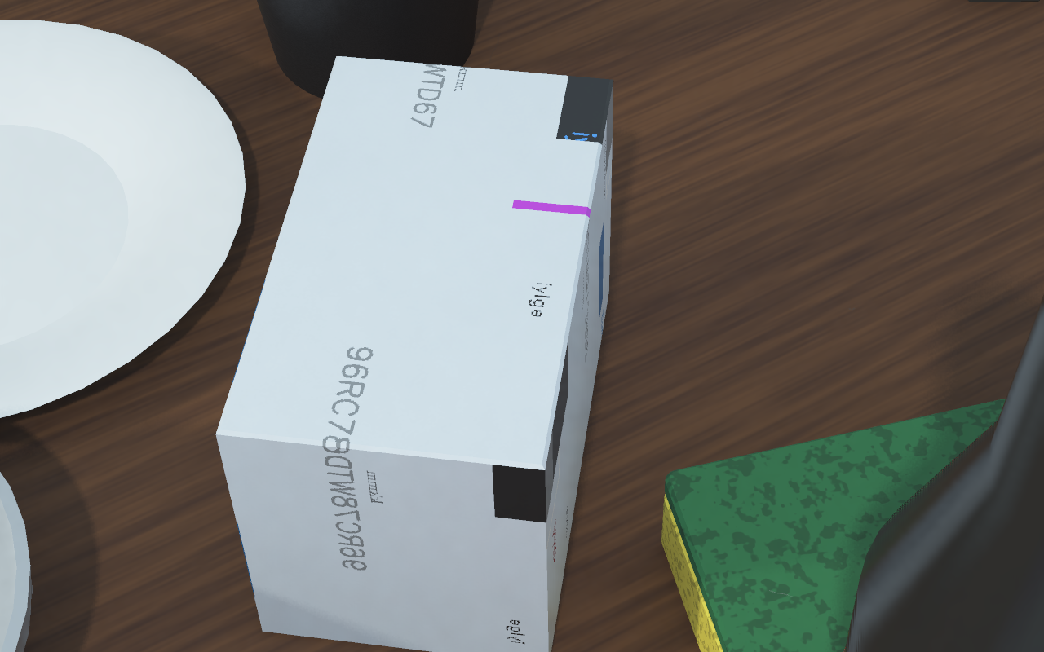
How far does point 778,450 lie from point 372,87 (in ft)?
0.435

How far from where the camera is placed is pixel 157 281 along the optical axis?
51.7 cm

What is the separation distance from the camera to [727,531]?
1.443ft

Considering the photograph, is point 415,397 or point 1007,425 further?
point 415,397

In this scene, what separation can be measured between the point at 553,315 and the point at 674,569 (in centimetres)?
8.2

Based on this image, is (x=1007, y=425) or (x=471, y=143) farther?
(x=471, y=143)

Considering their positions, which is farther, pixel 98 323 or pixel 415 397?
pixel 98 323

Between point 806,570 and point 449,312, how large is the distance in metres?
0.101

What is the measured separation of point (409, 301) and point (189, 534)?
101 millimetres

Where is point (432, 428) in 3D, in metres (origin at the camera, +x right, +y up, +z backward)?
(-0.019, -0.021, -0.396)

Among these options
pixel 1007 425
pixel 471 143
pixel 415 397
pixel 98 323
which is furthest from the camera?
pixel 98 323

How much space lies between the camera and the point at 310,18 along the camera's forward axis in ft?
1.804

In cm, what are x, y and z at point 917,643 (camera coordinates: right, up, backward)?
(5.9, -4.7, -28.2)

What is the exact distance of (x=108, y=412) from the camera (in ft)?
1.650

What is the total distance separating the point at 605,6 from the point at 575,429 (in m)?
0.196

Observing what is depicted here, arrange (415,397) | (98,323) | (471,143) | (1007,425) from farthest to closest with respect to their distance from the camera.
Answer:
(98,323) > (471,143) > (415,397) > (1007,425)

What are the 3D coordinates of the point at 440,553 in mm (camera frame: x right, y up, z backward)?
(-18, -50, -419)

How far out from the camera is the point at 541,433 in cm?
39.5

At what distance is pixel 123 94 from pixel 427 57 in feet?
0.301

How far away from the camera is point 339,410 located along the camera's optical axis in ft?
1.313

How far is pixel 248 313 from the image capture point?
1.721ft

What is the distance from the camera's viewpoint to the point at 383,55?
1.837 ft

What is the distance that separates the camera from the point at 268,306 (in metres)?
0.420
